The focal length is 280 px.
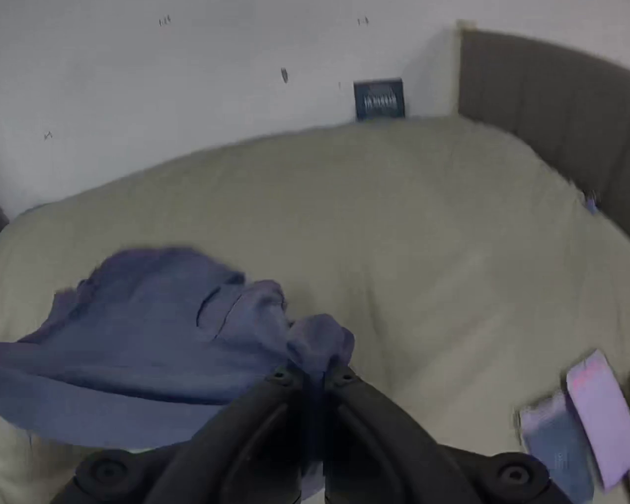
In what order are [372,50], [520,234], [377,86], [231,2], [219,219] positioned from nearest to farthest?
[520,234], [219,219], [231,2], [372,50], [377,86]

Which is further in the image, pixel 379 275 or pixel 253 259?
pixel 253 259

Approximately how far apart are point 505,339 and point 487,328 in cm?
2.7

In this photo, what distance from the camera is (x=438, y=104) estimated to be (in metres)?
0.882

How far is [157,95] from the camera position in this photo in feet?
2.376

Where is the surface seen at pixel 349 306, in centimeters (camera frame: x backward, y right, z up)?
(-34.3, 4.2, -6.8)

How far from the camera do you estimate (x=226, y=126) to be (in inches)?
33.24

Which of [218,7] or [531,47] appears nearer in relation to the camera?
[531,47]

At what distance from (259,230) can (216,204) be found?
0.157m

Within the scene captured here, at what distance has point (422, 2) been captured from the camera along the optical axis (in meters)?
0.623

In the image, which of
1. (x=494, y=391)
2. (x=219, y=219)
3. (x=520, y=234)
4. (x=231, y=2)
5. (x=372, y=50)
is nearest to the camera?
(x=494, y=391)

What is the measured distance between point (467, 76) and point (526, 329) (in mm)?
778

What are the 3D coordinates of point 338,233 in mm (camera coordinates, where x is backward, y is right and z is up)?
(-445, 38, 30)

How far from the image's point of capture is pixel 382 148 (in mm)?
657

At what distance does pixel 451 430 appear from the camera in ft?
0.722

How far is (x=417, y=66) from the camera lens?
78.0 centimetres

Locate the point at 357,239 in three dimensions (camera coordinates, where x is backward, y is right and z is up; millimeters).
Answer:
(-426, 65, 19)

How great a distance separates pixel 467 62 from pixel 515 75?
0.230m

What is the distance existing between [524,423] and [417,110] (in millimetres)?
991

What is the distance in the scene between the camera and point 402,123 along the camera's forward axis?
0.778 meters

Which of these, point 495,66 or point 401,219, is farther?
point 495,66

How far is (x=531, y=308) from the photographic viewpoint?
0.284 meters

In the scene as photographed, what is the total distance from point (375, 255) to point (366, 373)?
0.173 metres
